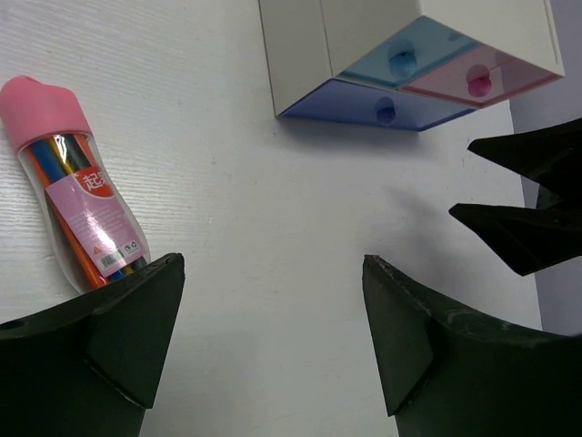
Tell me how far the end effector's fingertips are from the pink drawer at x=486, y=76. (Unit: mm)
281 mm
